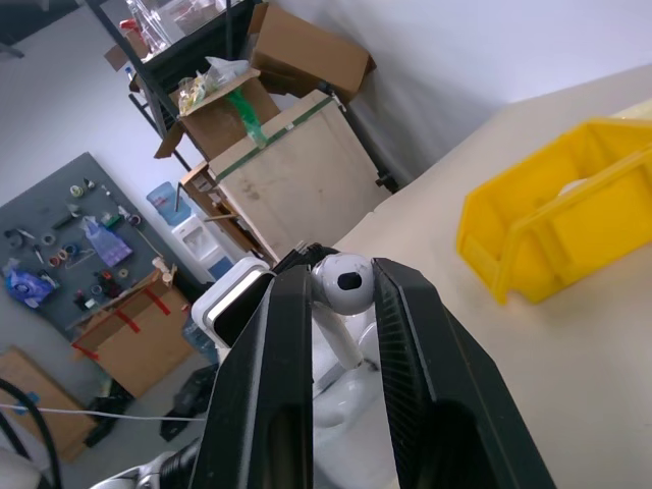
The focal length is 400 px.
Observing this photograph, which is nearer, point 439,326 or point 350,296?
point 439,326

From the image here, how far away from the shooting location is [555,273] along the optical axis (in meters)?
0.357

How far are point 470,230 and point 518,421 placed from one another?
0.403 meters

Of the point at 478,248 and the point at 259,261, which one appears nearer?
the point at 259,261

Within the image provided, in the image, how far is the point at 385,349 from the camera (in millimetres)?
80

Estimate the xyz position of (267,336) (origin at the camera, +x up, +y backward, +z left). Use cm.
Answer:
(-1.6, -6.8, 0.9)

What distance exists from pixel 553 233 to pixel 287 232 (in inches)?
32.19

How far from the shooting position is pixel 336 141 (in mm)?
1112

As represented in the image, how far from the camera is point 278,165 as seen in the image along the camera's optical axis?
3.526ft

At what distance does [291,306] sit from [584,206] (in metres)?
0.348

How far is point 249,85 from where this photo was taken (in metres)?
1.045

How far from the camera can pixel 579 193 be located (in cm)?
32.4

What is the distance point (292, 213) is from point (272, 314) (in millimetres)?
1037

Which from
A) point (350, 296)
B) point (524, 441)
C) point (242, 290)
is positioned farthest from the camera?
point (242, 290)

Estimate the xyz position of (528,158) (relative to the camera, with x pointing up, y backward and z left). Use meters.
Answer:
(0.094, -0.438, -0.230)

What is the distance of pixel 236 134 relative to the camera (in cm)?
104.7

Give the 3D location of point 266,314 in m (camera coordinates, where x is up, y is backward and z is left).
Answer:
(-0.013, -0.073, 0.010)

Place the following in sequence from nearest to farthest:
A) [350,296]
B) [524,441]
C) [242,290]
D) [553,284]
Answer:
[524,441] < [350,296] < [242,290] < [553,284]

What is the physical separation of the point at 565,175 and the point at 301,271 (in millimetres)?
448

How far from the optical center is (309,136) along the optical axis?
1.088 m

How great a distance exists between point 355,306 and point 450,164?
81.7cm

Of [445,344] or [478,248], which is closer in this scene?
[445,344]

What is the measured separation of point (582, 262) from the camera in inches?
13.96
